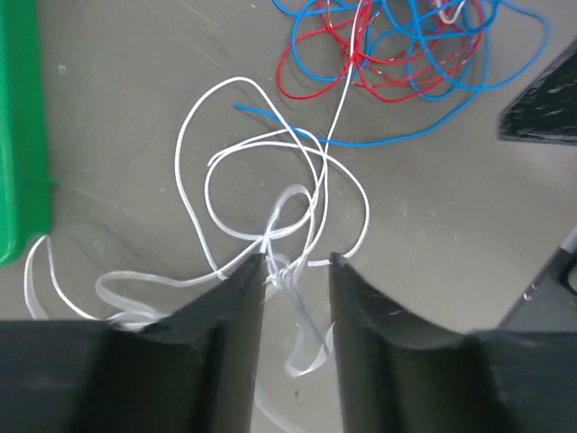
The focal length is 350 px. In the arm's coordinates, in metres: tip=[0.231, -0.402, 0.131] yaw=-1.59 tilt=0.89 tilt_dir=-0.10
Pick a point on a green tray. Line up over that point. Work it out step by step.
Green tray: at (24, 180)
Where the gripper would land: (281, 245)
Offset right in the image ≈ -0.153 m
Offset up in the image ≈ 0.041 m
Image right, in the arm's axes = (cos(yaw), sin(yaw)) = (cos(-1.59), sin(-1.59)) = (-0.019, -1.000)
Image up, in the arm's axes = (-sin(yaw), cos(yaw)) = (1.000, -0.019)
Move = offset right × image right + offset up × image up = -0.153 × (-0.019, -1.000) + 0.041 × (1.000, -0.019) = (0.044, 0.152) m
Goal = tip + move = (0.231, -0.402) + (0.044, 0.152) = (0.275, -0.250) m
Length of the move = √(0.044² + 0.152²) = 0.158 m
Lined up before the move (within 0.02 m)? 0.158 ≥ 0.02, so no
